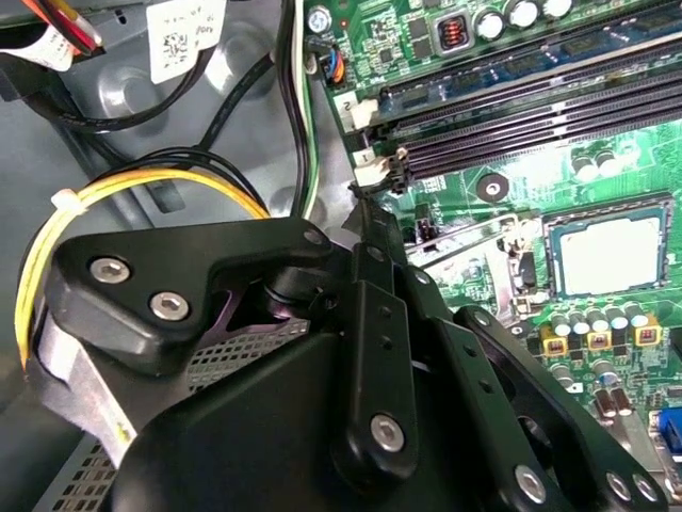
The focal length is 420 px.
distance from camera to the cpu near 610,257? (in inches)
around 6.3 in
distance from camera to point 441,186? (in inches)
around 6.4 in
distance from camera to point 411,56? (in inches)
around 5.4 in
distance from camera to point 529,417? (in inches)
around 4.1 in
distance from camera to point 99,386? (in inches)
around 2.7 in
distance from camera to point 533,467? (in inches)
around 2.8 in
